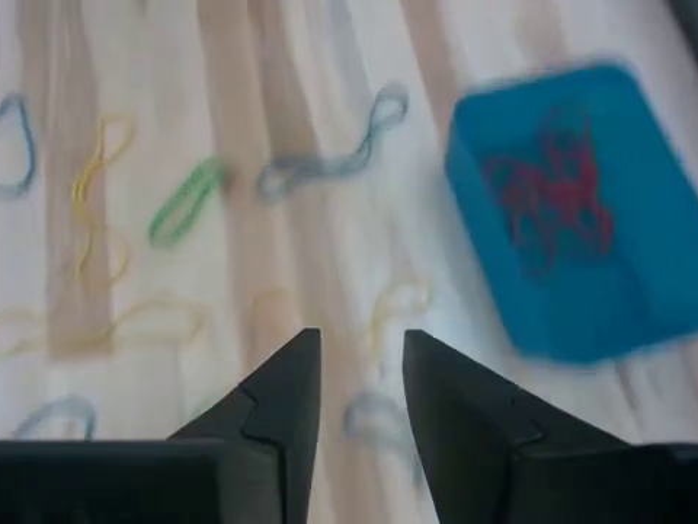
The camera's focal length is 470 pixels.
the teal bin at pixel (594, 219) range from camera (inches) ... 14.2
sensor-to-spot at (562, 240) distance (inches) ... 14.0
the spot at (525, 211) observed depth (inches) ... 14.2
